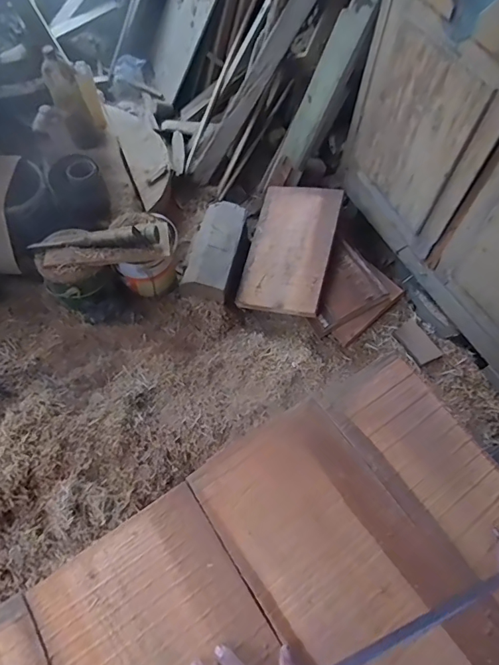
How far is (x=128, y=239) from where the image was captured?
1092mm

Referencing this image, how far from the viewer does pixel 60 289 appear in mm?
1170

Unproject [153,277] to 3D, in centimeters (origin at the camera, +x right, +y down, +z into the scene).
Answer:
(-26.6, -15.2, 122.5)

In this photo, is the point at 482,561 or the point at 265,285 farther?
the point at 265,285

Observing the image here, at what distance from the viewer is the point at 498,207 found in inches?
37.68

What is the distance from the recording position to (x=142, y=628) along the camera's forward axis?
557 mm

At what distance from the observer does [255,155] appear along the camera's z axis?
4.983 ft

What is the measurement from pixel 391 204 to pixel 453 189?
9.32 inches

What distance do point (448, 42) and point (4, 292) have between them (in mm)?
1243

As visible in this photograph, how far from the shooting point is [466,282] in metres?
1.12

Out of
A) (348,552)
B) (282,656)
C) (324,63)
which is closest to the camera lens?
(282,656)

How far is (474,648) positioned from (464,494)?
0.639ft

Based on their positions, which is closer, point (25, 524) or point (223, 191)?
point (25, 524)

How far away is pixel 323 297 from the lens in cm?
124.8

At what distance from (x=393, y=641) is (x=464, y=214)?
0.89 m

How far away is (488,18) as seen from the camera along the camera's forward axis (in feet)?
2.74

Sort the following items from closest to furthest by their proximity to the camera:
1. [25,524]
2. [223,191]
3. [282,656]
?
[282,656]
[25,524]
[223,191]

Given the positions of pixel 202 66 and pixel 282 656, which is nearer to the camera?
pixel 282 656

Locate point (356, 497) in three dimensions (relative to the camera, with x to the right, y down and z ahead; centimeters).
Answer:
(15.8, 24.4, 65.5)

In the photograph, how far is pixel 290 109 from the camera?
1.48m

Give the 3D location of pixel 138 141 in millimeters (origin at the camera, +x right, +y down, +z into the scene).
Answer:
(-392, -674, 1556)

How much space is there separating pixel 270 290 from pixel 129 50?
124.9cm

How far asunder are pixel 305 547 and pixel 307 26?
1.41 metres
